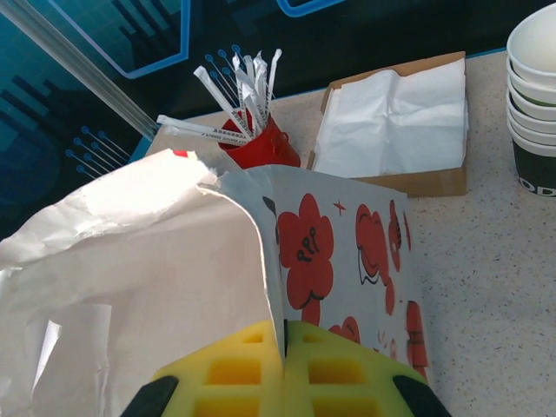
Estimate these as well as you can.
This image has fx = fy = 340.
What depth would a depth sensor at the camera report for the spot at pixel (495, 194)? A rough figure will do.
~41 cm.
How far is the spot at pixel (43, 167) from me, looking through this camera? A rough figure will do.
~77 cm.
Quick one: depth of the spot at pixel (440, 217)? A rough figure will do.
~43 cm.
In terms of depth, which comes first from the camera: the spot at pixel (43, 21) or the spot at pixel (535, 254)?
The spot at pixel (535, 254).
The spot at pixel (535, 254) and the spot at pixel (436, 257): distance? A rough figure will do.
~10 cm.
Would you say the spot at pixel (326, 167) lies more than 100 cm from where the camera is? (Y/N)
N.
